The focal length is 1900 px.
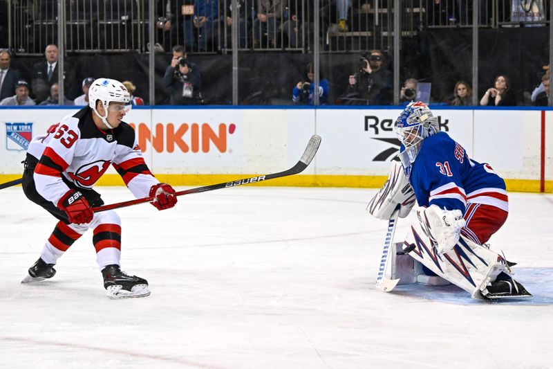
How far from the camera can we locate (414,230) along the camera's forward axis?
8.11 meters

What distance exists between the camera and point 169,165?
61.9 ft

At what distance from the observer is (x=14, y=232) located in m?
12.3

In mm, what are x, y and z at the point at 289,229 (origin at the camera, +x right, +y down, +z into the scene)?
(90, 299, 12609)

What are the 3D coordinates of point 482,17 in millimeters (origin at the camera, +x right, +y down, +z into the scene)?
(1971, -1591, 18125)

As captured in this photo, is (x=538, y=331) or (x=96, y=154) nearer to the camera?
(x=538, y=331)

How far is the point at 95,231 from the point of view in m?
8.15

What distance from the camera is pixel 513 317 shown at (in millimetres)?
7145

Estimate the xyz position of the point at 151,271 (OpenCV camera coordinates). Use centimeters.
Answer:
(-62, 43, 942)

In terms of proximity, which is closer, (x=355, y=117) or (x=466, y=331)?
(x=466, y=331)

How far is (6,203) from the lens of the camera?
52.1 ft

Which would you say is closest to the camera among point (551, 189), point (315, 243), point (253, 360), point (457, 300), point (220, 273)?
point (253, 360)

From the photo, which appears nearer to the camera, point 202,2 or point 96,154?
point 96,154

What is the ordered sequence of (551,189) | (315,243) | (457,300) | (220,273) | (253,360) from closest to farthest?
(253,360)
(457,300)
(220,273)
(315,243)
(551,189)

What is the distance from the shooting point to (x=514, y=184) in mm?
17594

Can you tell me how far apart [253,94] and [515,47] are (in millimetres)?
2770

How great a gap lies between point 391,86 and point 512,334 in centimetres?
1211

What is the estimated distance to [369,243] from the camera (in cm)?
1139

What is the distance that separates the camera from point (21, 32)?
64.5ft

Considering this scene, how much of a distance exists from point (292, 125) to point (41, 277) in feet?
33.2

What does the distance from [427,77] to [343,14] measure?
1056mm

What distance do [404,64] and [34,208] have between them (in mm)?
4859

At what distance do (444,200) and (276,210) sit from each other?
7247mm
